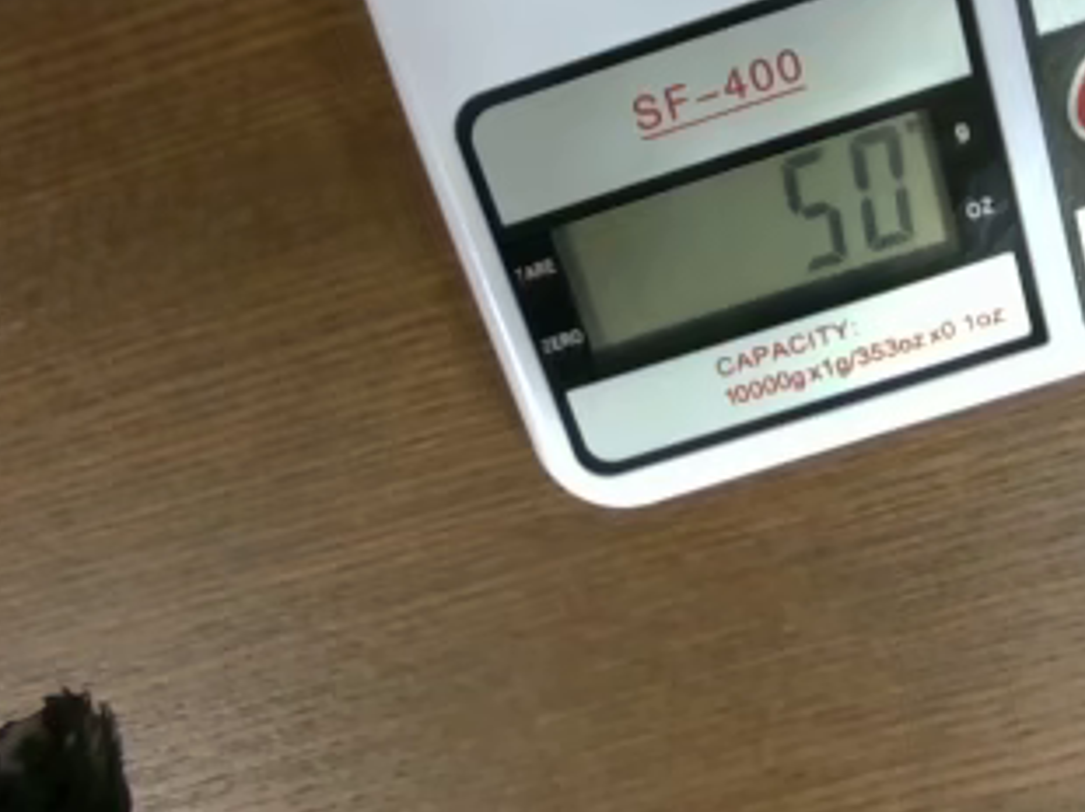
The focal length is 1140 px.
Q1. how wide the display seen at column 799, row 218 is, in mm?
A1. 17 millimetres wide.

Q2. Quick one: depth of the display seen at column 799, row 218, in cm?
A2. Maybe 15.4 centimetres.

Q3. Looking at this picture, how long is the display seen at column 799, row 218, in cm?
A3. I make the display seen at column 799, row 218 about 5.1 centimetres.

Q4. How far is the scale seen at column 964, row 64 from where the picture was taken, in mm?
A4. 148 millimetres from the camera.

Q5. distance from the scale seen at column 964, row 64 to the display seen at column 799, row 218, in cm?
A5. Straight line: 2.9 centimetres.

